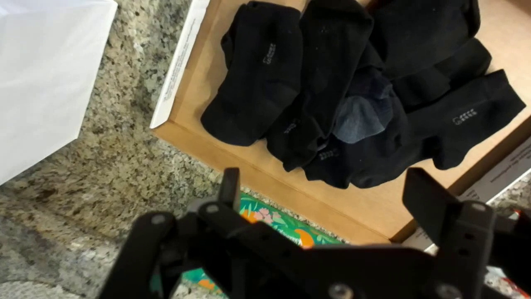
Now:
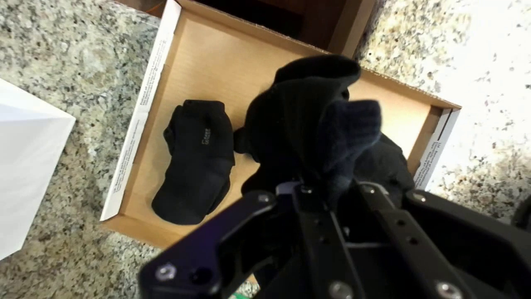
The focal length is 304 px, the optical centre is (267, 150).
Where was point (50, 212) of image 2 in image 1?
[101, 107]
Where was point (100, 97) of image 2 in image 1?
out of view
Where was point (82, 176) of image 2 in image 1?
[129, 74]
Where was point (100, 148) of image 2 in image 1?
[146, 44]
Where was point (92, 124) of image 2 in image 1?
[136, 13]
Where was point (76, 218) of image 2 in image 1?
[126, 117]
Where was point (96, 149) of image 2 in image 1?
[142, 45]
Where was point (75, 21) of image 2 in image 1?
out of view
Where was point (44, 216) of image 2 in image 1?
[95, 110]
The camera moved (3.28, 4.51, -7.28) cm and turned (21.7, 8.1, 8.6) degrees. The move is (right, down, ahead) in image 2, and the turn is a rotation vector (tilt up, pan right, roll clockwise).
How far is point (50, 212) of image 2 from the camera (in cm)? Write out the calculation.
Same point in image 1: (101, 107)
Lens distortion: small
Without the rotation = (101, 107) rotated by (-21.7, -8.1, -8.6) degrees = (36, 258)
Parallax in y = 258 - 212 = 46 px
Pixels from centre = 258 - 150 = 108 px
Depth = (focal length * move down - pixels from centre * move ahead) / parallax = (304 * 4.51 - 108 * (-7.28)) / 46 = (1371.04 - (-786.24)) / 46 = 2157.28 / 46 = 46.9 cm
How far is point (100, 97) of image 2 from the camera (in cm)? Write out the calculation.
Same point in image 1: out of view, so can't triangulate
Depth by eye ~ 44.3 cm
